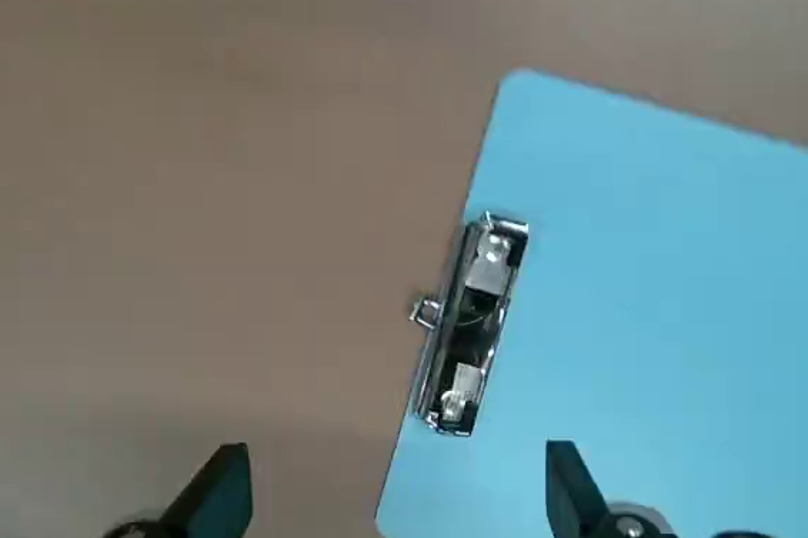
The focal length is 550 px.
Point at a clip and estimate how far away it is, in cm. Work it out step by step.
Pixel: (467, 324)
Opposite edges: (427, 424), (488, 213)
Size in the image = sqrt((488 - 427)^2 + (424 - 213)^2) = 220 px
True size ≈ 9.6 cm
Depth = focal length * true size / size in the image = 550 * 9.6 / 220 = 24.0 cm
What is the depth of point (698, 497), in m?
0.249
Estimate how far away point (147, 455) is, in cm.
25.6
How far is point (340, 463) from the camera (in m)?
0.253
